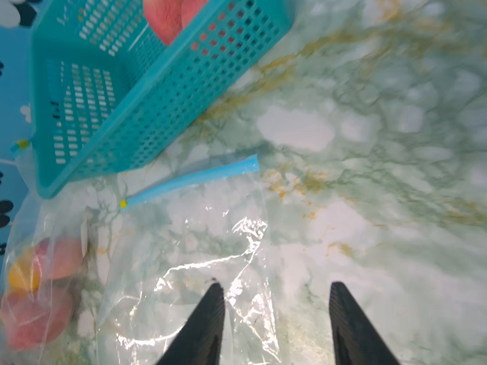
**For alignment with the blue zipper strip seen at (x=242, y=167), is a rightward move of the end effector required?
Options: No | Yes**
No

**What is the depth gap between the gripper fingertips and the blue zipper strip seen at (x=242, y=167), along the approach direction only?
Options: 8.0 centimeters | 16.1 centimeters**
16.1 centimeters

